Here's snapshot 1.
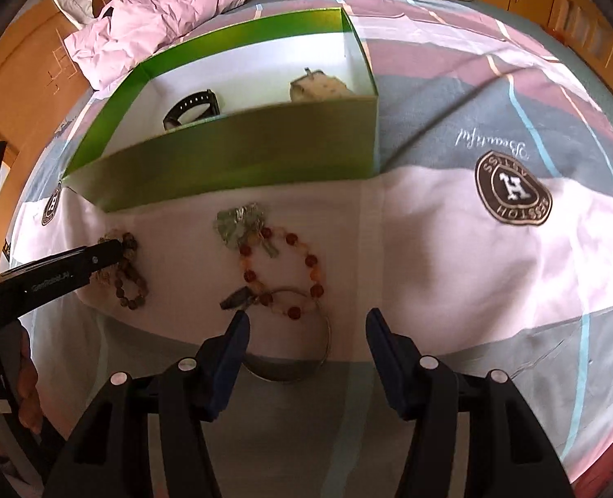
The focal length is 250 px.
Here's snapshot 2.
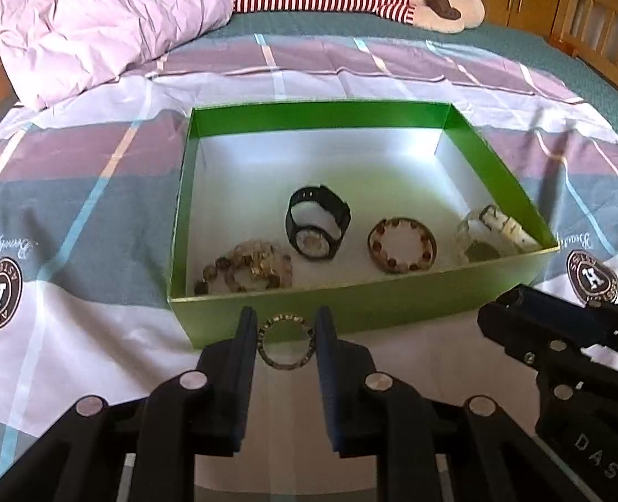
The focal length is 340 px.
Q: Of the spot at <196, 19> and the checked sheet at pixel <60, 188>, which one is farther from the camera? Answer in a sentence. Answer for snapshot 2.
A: In terms of distance to the camera, between the checked sheet at pixel <60, 188> and the spot at <196, 19> the larger belongs to the spot at <196, 19>.
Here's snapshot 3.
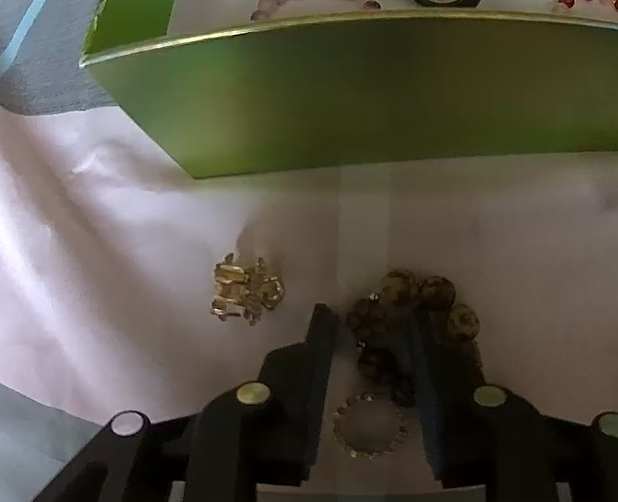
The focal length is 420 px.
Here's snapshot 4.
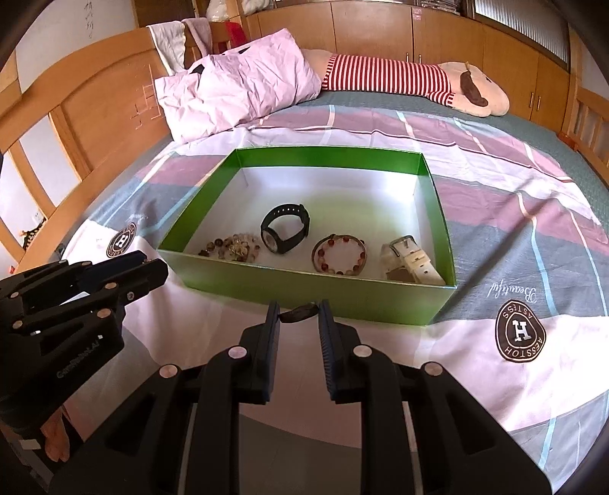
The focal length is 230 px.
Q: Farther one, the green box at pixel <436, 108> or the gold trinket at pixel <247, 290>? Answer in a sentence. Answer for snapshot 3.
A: Of the green box at pixel <436, 108> and the gold trinket at pixel <247, 290>, the more distant from the viewpoint is the gold trinket.
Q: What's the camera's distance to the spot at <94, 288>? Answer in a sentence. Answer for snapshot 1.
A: The distance from the camera to the spot at <94, 288> is 178 mm.
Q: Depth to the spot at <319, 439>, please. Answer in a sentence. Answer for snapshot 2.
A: Along the camera's viewing axis, the spot at <319, 439> is 196 mm out.
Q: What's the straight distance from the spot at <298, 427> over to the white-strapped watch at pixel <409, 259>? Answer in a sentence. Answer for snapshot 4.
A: The 3D distance between the spot at <298, 427> and the white-strapped watch at pixel <409, 259> comes to 169 mm.
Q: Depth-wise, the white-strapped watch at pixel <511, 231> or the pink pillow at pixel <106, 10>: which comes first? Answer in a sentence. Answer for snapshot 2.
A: Between the white-strapped watch at pixel <511, 231> and the pink pillow at pixel <106, 10>, the one closer to the camera is the white-strapped watch.
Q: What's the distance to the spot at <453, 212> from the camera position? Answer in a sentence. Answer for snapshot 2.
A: The z-distance from the camera to the spot at <453, 212> is 328 mm.
